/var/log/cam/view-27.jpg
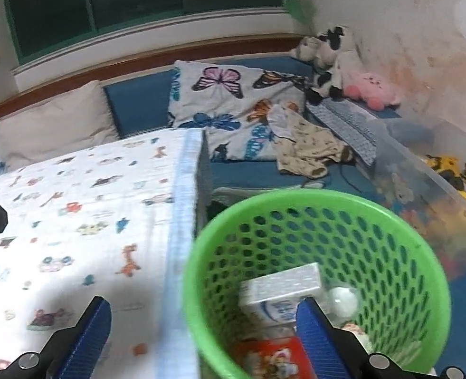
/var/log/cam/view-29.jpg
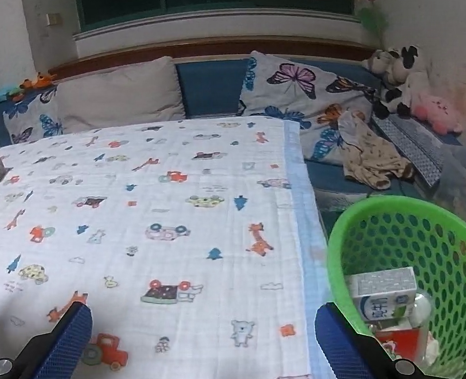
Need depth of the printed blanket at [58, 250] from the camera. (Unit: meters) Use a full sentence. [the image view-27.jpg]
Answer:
The printed blanket at [58, 250] lies at roughly 0.33 m from the camera.
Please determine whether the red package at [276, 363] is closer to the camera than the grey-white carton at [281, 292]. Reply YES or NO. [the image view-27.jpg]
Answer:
YES
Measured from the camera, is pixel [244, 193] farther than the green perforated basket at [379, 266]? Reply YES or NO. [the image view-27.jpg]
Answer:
YES
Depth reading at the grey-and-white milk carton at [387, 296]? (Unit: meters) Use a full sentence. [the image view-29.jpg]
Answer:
In camera coordinates, the grey-and-white milk carton at [387, 296] has a depth of 0.32 m.
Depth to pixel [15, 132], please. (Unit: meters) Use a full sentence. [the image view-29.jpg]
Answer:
The distance from the camera to pixel [15, 132] comes out to 1.27 m.
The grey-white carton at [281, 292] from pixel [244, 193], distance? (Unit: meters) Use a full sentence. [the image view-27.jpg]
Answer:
distance from the grey-white carton at [281, 292] to pixel [244, 193] is roughly 0.62 m
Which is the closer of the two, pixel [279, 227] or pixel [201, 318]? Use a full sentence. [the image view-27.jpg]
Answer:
Out of pixel [279, 227] and pixel [201, 318], closest to the camera is pixel [201, 318].
